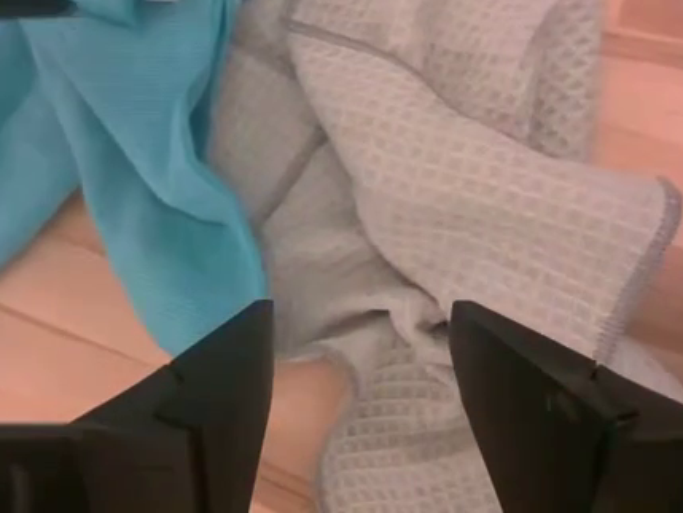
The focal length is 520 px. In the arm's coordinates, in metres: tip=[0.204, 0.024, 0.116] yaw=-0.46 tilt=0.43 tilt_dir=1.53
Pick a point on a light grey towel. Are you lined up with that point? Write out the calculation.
Light grey towel: pixel (405, 117)
Where the gripper would land: (386, 280)
Gap right in the image ≈ 0.009 m
Gap up in the image ≈ 0.068 m
Image right, in the arm's axes = (cos(yaw), sin(yaw)) = (cos(-0.46), sin(-0.46)) = (0.896, -0.444)
Image up, in the arm's axes = (-sin(yaw), cos(yaw)) = (0.444, 0.896)
Move = gap right × image right + gap up × image up = 0.009 × (0.896, -0.444) + 0.068 × (0.444, 0.896) = (0.038, 0.057) m
Target = tip + move = (0.204, 0.024) + (0.038, 0.057) = (0.242, 0.081) m
Distance to move = √(0.038² + 0.057²) = 0.069 m
Lined up (within 0.02 m)? 0.069 ≥ 0.02, so no
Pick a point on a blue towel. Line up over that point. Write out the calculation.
Blue towel: pixel (13, 112)
Where the gripper would land: (386, 280)
Gap right in the image ≈ -0.197 m
Gap up in the image ≈ 0.085 m
Image right, in the arm's axes = (cos(yaw), sin(yaw)) = (cos(-0.46), sin(-0.46)) = (0.896, -0.444)
Image up, in the arm's axes = (-sin(yaw), cos(yaw)) = (0.444, 0.896)
Move = gap right × image right + gap up × image up = -0.197 × (0.896, -0.444) + 0.085 × (0.444, 0.896) = (-0.139, 0.164) m
Target = tip + move = (0.204, 0.024) + (-0.139, 0.164) = (0.065, 0.188) m
Distance to move = √((-0.139)² + 0.164²) = 0.215 m
Already lined up (within 0.02 m)? 0.215 ≥ 0.02, so no
